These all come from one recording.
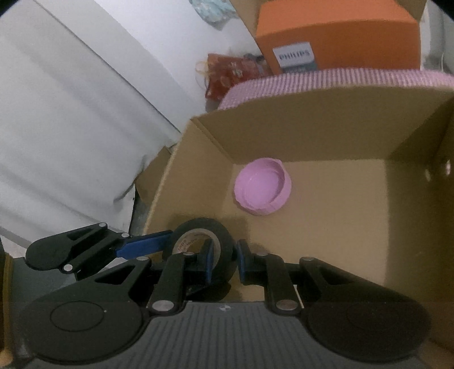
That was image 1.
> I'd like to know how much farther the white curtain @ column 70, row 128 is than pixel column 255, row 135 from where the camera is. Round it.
Seen from the camera, the white curtain @ column 70, row 128 lies further off than pixel column 255, row 135 by about 21 inches.
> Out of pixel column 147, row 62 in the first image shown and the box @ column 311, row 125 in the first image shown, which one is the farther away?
Of pixel column 147, row 62 in the first image shown and the box @ column 311, row 125 in the first image shown, the more remote from the camera is pixel column 147, row 62 in the first image shown.
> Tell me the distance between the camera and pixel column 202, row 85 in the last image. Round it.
Relative to the camera, pixel column 202, row 85 in the last image sits at a depth of 39 inches.
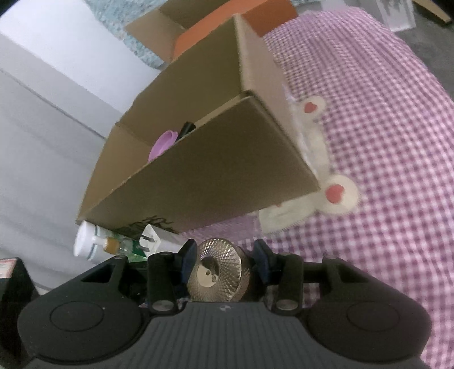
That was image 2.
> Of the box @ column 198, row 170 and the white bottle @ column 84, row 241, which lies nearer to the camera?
In the depth comparison of the box @ column 198, row 170 and the white bottle @ column 84, row 241, the closer one is the box.
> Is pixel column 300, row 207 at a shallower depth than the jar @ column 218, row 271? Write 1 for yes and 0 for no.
0
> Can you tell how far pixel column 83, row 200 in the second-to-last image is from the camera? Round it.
Pixel column 83, row 200 in the second-to-last image appears at a camera distance of 35 inches.
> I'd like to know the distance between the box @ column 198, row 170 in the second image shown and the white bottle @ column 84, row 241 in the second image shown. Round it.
The 3D distance between the box @ column 198, row 170 in the second image shown and the white bottle @ column 84, row 241 in the second image shown comes to 7 inches.
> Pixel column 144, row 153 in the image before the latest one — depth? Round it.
The z-distance from the camera to pixel column 144, row 153 in the image before the latest one is 45 inches.
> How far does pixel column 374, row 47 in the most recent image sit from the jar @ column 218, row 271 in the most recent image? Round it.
Going straight from the jar @ column 218, row 271 in the most recent image to pixel column 374, row 47 in the most recent image covers 12 inches.
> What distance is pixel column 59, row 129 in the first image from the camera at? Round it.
The z-distance from the camera to pixel column 59, row 129 in the first image is 29 inches.
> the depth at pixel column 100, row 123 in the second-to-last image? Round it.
Pixel column 100, row 123 in the second-to-last image has a depth from the camera of 35 inches.
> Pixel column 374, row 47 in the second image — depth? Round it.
Seen from the camera, pixel column 374, row 47 in the second image lies at a depth of 7 inches.
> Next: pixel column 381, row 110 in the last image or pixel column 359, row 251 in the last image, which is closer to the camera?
Out of pixel column 381, row 110 in the last image and pixel column 359, row 251 in the last image, closest to the camera is pixel column 359, row 251 in the last image.
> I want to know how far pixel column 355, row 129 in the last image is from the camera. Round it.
The range from the camera to pixel column 355, row 129 in the last image is 6 inches.
